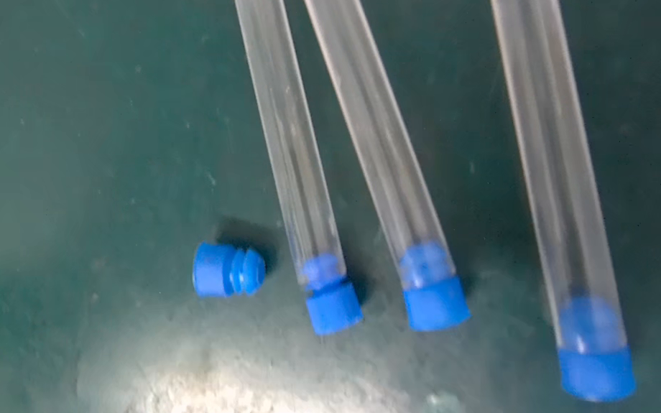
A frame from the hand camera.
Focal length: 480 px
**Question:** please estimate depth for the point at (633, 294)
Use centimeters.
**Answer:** 13.5 centimeters.

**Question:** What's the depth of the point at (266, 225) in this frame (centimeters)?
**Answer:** 15.9 centimeters.

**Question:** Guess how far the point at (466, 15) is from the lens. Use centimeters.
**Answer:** 14.0 centimeters.

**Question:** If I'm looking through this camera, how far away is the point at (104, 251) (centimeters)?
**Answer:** 17.7 centimeters.

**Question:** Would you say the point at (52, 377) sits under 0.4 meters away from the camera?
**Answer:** Yes.

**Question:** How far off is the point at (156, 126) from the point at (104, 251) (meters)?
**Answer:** 0.051 meters.

